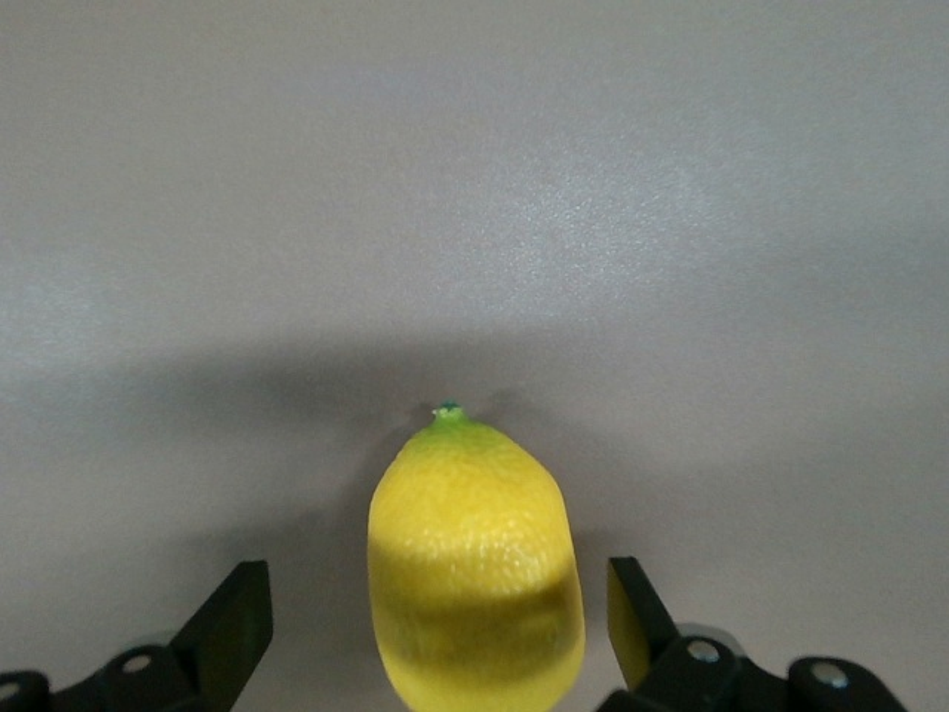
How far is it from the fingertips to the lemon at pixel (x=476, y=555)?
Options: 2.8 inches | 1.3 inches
1.3 inches
